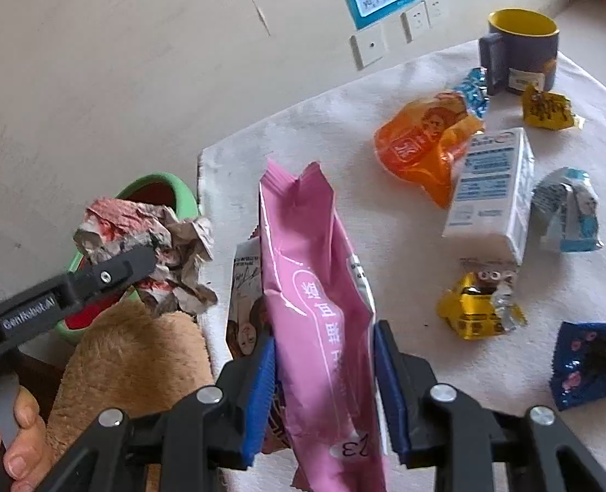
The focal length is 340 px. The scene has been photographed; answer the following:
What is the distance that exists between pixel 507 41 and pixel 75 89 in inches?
22.74

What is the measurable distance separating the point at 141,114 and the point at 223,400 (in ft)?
1.78

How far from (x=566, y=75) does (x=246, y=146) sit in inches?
16.98

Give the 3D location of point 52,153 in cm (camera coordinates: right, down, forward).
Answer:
(-40.8, -14.9, 41.9)

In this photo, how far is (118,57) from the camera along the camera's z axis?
1.325ft

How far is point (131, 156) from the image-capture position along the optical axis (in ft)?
1.69

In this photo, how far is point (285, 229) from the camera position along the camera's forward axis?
12.6 cm

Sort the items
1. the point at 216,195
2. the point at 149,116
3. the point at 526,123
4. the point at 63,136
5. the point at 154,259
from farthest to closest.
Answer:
the point at 149,116 > the point at 63,136 > the point at 216,195 > the point at 526,123 > the point at 154,259

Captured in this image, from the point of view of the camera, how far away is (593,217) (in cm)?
17.3

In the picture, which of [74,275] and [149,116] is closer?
[74,275]

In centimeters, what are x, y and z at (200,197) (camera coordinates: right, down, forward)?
(-12.2, -5.8, 38.7)

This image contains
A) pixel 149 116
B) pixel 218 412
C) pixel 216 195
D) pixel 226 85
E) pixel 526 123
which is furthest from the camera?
pixel 226 85

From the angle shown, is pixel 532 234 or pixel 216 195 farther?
pixel 216 195

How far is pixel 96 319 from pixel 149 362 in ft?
0.23

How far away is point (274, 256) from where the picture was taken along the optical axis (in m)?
0.12

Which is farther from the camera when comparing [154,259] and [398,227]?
[398,227]

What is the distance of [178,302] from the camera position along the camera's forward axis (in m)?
0.20

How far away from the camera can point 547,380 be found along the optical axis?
16.9cm

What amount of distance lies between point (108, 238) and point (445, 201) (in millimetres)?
256

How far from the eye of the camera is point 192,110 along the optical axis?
53.6 centimetres

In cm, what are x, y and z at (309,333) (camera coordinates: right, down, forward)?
(0.2, 2.9, 10.8)

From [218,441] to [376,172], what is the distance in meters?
0.29

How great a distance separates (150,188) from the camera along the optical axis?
0.42 metres
